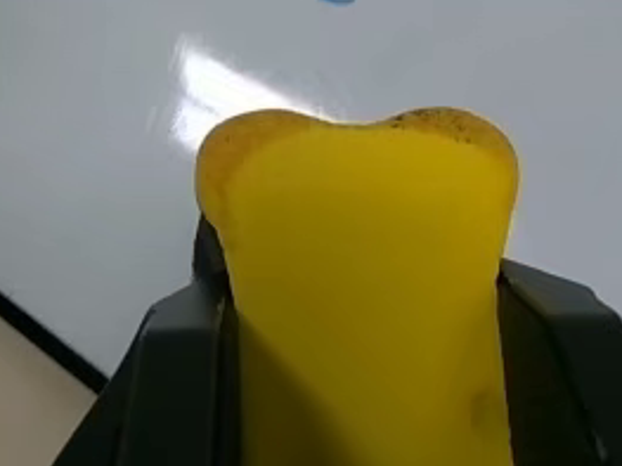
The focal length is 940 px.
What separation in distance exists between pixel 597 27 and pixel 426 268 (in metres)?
0.110

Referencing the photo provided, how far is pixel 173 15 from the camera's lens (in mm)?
210

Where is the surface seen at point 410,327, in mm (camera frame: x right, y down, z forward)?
(9, 9, 90)

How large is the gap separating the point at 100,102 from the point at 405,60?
7.0 cm

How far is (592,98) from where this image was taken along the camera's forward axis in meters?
0.181

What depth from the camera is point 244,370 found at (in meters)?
0.088

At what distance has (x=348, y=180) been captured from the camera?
0.094 meters

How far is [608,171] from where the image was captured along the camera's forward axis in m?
0.177

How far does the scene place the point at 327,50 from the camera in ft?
0.650

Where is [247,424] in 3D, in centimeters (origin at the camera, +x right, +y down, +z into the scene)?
(-0.6, 1.8, 8.6)

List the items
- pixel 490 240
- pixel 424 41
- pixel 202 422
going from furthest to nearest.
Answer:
pixel 424 41, pixel 490 240, pixel 202 422

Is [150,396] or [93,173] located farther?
[93,173]

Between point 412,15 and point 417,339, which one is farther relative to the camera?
point 412,15

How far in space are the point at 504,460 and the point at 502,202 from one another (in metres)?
0.026

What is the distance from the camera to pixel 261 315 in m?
0.089

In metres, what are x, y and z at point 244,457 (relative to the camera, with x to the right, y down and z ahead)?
(-0.006, 0.021, 0.086)

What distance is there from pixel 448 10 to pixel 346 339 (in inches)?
4.75

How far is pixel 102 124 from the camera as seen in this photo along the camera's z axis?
0.686 feet

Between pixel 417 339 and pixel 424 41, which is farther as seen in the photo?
pixel 424 41

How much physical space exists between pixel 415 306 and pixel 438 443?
0.013 m

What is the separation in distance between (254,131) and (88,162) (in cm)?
12.0

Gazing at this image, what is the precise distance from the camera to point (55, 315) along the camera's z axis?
20.3 cm

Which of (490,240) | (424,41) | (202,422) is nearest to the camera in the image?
(202,422)
